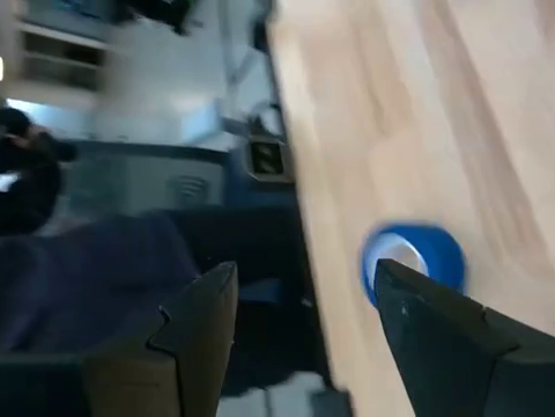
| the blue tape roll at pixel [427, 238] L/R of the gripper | right |
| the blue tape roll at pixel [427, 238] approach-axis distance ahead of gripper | 4 inches |
